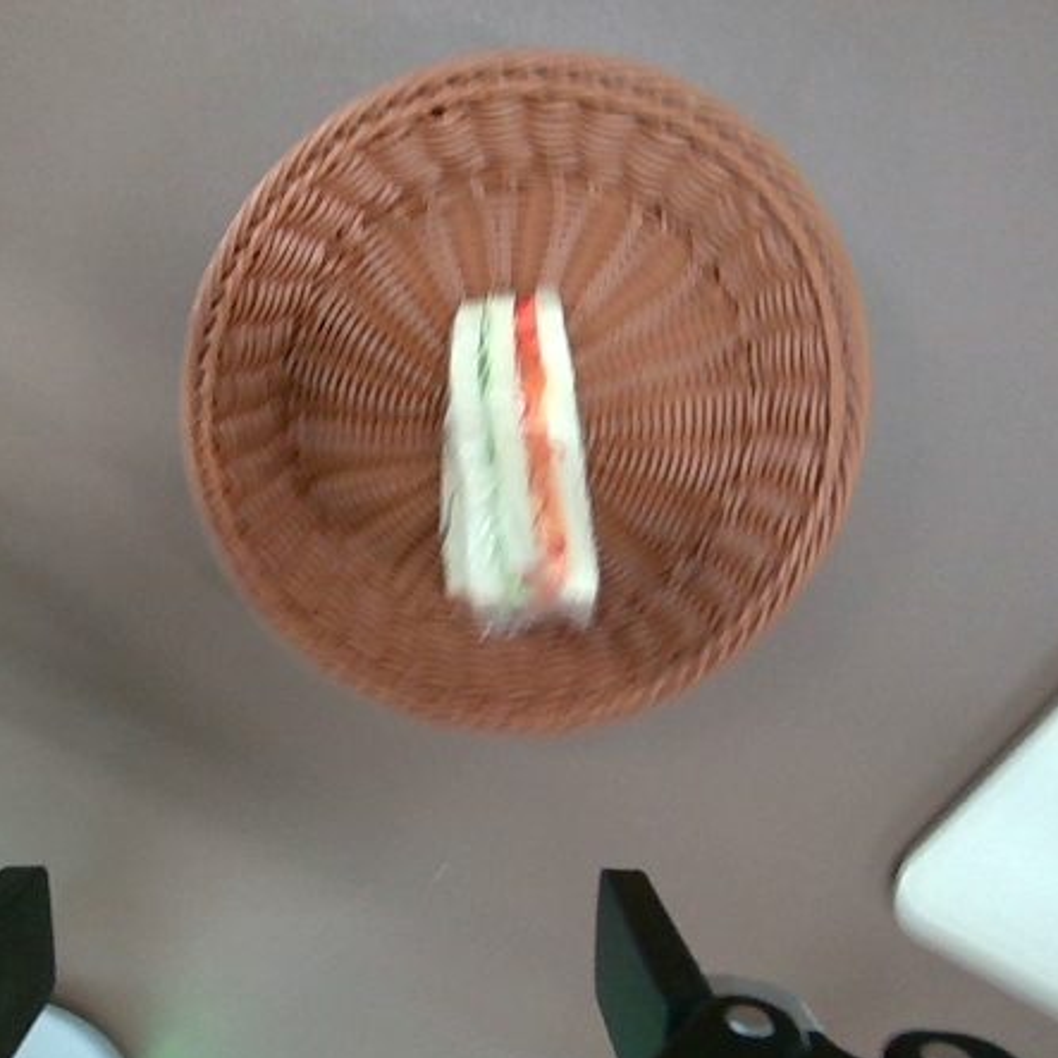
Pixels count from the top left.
> The basket width?
[A] 289 mm
[B] 158 mm
[A]
> For this image, determine the depth of the basket.
[A] 760 mm
[B] 460 mm
[B]
> The sandwich at column 517, row 466 from the basket at column 325, row 476, distance?
[A] 279 mm
[B] 128 mm
[C] 189 mm
[D] 86 mm
[B]
